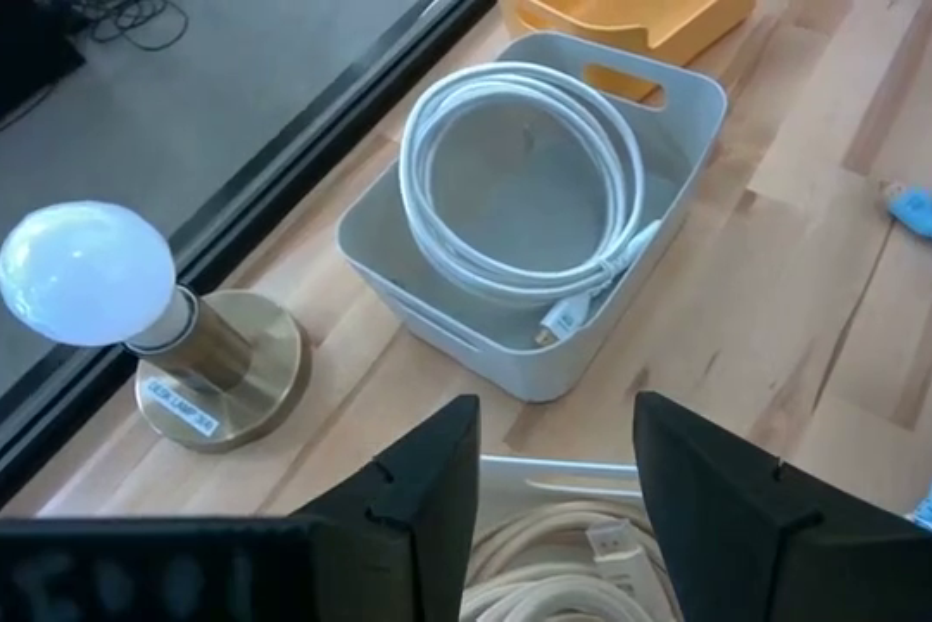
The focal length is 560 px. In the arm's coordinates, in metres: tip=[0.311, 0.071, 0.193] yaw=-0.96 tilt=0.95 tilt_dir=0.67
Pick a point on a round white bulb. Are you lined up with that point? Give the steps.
Round white bulb: pixel (88, 275)
Where the gripper would land, going straight down: (562, 553)
Error right in the picture ≈ -0.175 m
Error up in the picture ≈ 0.086 m
Picture right, in the arm's axes = (cos(yaw), sin(yaw)) = (cos(-0.96), sin(-0.96)) = (0.574, -0.819)
Picture up, in the arm's axes = (-sin(yaw), cos(yaw)) = (0.819, 0.574)
Move = error right · picture right + error up · picture up = -0.175 · (0.574, -0.819) + 0.086 · (0.819, 0.574) = (-0.030, 0.193) m
Target = tip + move = (0.311, 0.071) + (-0.030, 0.193) = (0.281, 0.264) m
Distance to move = √((-0.030)² + 0.193²) = 0.195 m
Lined up (within 0.02 m)? 0.195 ≥ 0.02, so no
